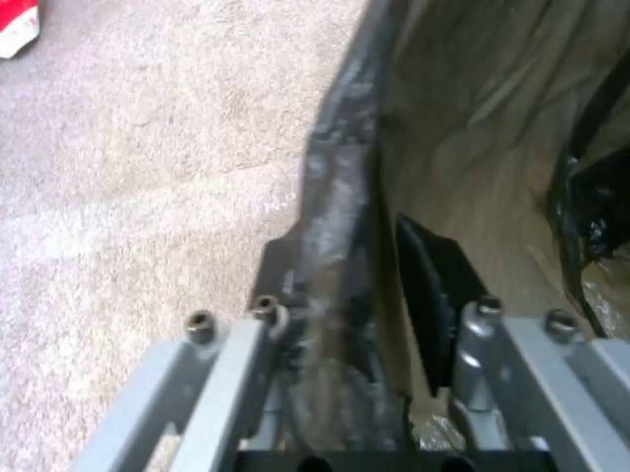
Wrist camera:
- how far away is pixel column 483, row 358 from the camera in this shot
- 82 mm
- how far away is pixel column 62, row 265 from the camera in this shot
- 335 mm
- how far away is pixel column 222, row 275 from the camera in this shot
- 316 mm
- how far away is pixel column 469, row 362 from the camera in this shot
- 84 mm
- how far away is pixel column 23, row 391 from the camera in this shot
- 301 mm
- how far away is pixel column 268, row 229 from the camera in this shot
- 322 mm
